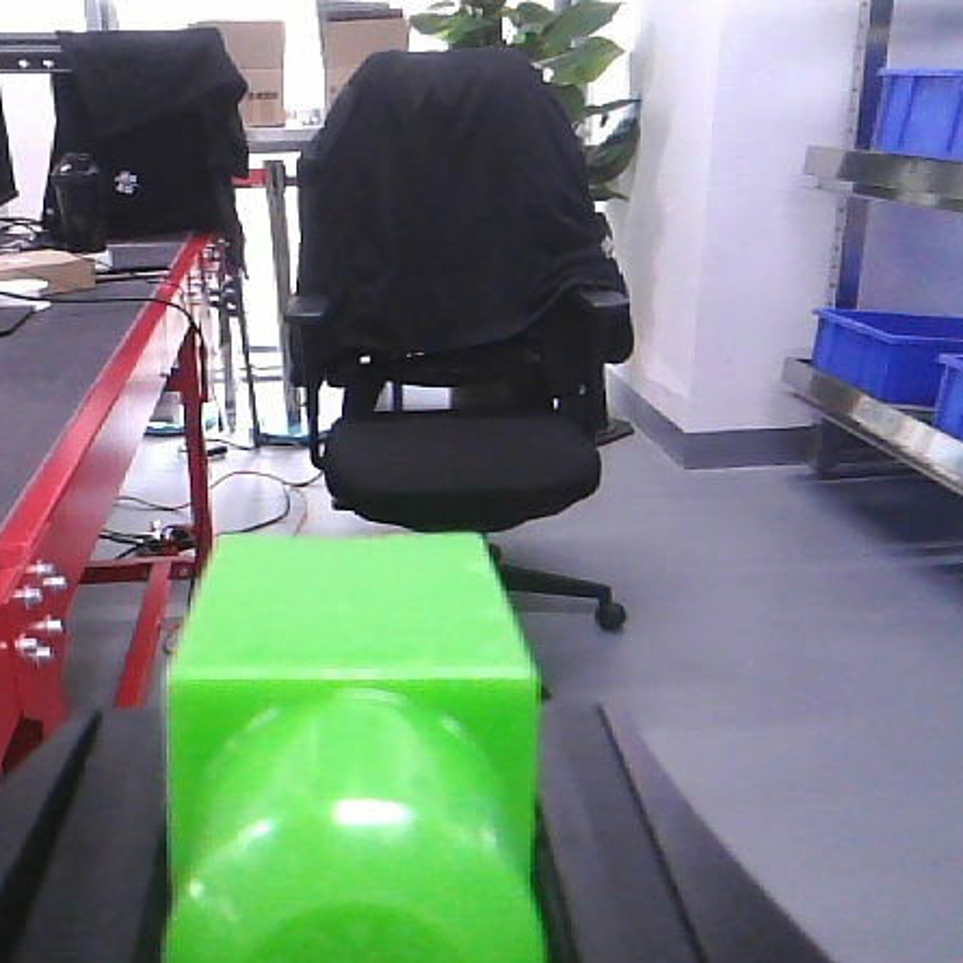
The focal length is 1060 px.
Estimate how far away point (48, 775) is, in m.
0.098
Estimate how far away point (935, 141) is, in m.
2.109
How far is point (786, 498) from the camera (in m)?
2.727
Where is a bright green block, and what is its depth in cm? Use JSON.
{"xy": [351, 682], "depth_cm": 8.8}
